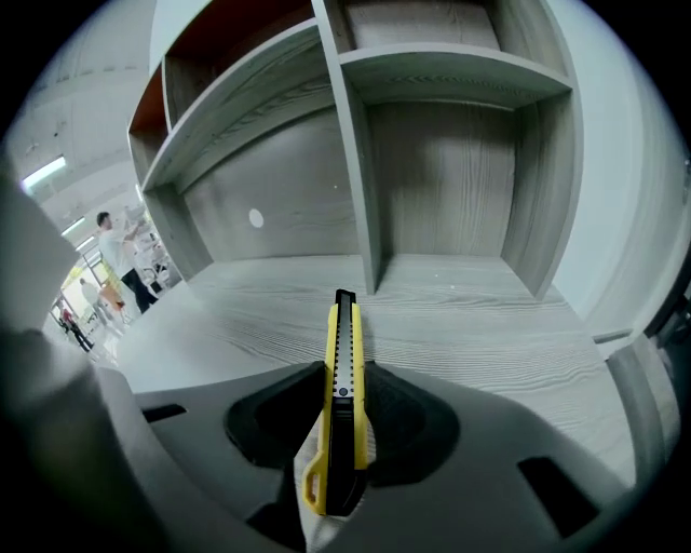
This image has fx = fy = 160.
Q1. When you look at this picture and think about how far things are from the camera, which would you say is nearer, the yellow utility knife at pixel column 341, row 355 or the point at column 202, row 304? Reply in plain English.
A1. I'd say the yellow utility knife at pixel column 341, row 355.

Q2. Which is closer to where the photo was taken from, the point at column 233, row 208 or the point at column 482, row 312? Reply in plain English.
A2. The point at column 482, row 312.

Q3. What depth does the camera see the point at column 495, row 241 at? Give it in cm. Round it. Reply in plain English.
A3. That's 23cm.

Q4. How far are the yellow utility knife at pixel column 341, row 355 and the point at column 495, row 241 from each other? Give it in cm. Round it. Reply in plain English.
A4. My estimate is 33cm.

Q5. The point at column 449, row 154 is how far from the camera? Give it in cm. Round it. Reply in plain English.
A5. 19cm.

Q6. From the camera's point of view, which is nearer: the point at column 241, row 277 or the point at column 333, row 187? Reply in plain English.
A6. The nearer one is the point at column 333, row 187.

